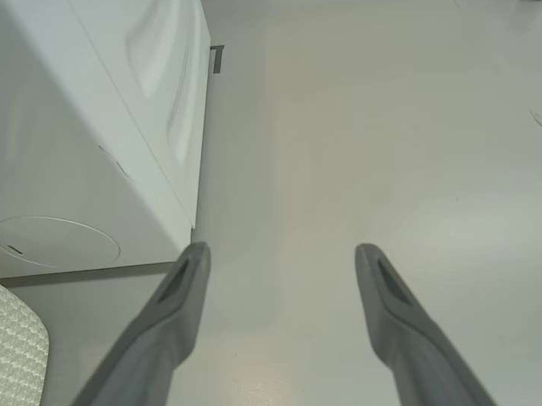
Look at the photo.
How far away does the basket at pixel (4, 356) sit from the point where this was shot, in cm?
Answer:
Close to 27.7 cm.
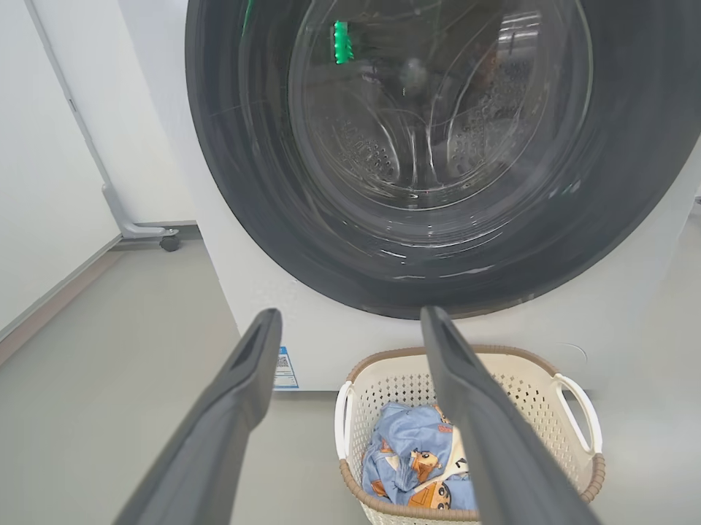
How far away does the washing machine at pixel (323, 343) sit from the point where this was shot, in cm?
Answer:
Close to 51.8 cm.
